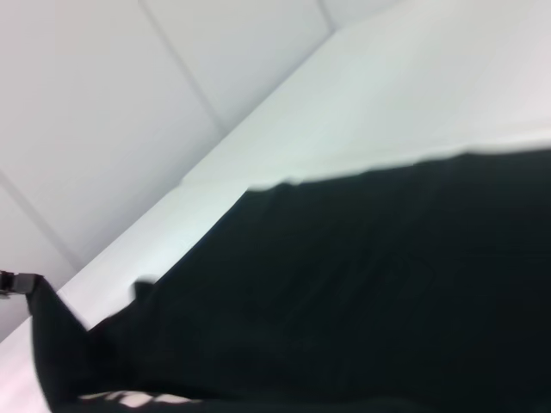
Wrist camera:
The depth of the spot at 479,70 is 627 mm.
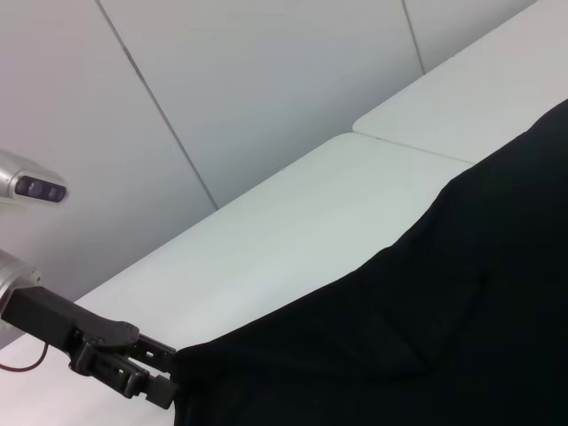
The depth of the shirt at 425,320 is 397 mm.
